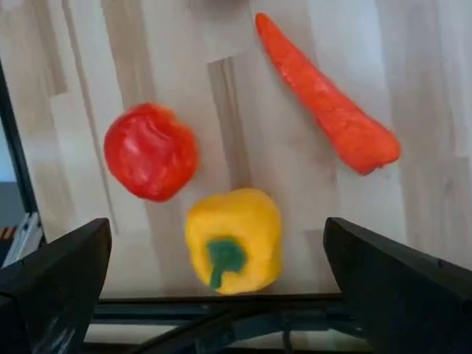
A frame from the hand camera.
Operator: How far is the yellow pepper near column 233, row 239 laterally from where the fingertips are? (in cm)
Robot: right: 1.8
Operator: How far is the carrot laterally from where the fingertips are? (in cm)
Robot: right: 8.3
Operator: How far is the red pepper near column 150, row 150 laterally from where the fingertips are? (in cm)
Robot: left: 4.1
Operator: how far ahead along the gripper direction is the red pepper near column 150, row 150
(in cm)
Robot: 14.0
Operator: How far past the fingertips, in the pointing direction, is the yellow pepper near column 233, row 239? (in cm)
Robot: 8.9
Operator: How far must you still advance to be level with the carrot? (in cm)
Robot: 13.1
